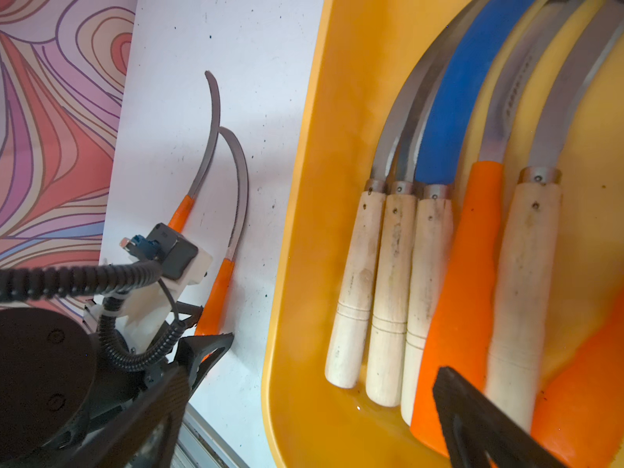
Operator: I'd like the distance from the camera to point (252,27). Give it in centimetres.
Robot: Roughly 32.7 centimetres from the viewpoint.
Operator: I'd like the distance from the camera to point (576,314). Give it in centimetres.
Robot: Roughly 13.6 centimetres from the viewpoint.
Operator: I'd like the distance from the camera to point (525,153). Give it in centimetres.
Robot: Roughly 15.1 centimetres from the viewpoint.
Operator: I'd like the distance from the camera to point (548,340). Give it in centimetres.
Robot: Roughly 14.0 centimetres from the viewpoint.
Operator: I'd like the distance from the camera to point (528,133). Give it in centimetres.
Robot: Roughly 15.1 centimetres from the viewpoint.
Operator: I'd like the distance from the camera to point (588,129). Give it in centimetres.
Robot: Roughly 13.9 centimetres from the viewpoint.
